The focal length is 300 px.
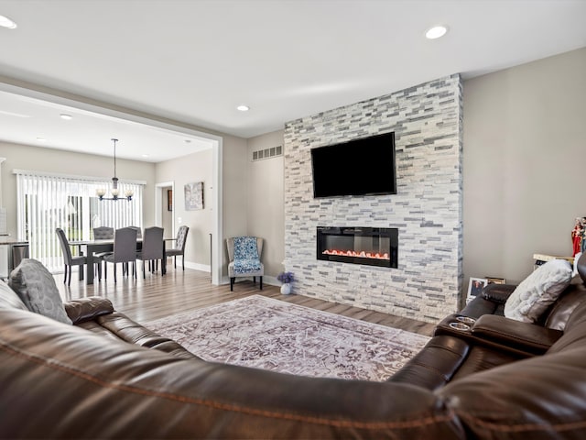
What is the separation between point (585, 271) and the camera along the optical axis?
1.59 metres

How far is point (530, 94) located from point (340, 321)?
3107 mm

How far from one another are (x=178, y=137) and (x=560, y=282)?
5836mm

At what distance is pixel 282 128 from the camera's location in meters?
5.18

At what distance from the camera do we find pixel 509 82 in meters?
3.13

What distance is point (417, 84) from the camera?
3.49m

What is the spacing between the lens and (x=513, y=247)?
3.10m

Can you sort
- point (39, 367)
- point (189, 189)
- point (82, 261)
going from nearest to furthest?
point (39, 367) < point (82, 261) < point (189, 189)

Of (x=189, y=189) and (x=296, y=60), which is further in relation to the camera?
(x=189, y=189)

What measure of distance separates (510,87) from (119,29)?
380 cm

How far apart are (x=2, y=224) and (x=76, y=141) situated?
2.13 metres

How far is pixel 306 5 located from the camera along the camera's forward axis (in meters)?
2.18

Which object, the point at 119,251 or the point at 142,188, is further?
the point at 142,188

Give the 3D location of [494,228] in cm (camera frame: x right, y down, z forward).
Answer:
(218, 9, 320)

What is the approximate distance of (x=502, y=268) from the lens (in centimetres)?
317

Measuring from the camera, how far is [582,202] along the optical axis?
2744mm

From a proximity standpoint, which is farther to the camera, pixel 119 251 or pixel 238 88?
pixel 119 251

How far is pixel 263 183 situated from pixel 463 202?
3.32 meters

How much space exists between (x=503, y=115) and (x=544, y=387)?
364cm

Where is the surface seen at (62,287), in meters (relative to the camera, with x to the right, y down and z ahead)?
(-3.94, 1.15, 5.07)

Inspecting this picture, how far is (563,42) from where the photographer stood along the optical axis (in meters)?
2.69

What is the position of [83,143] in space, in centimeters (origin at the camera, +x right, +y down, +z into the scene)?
(-434, -159, 614)

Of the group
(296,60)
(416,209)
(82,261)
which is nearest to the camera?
(296,60)
